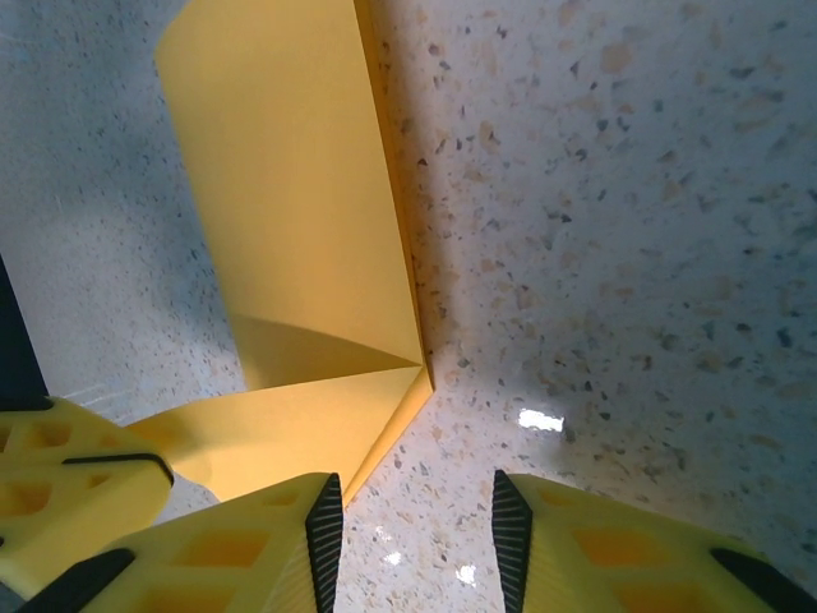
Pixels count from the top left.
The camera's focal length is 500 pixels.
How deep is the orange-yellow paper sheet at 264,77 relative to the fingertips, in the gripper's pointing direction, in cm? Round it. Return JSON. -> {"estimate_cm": 7}
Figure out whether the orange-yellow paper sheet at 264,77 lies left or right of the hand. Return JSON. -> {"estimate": "left"}
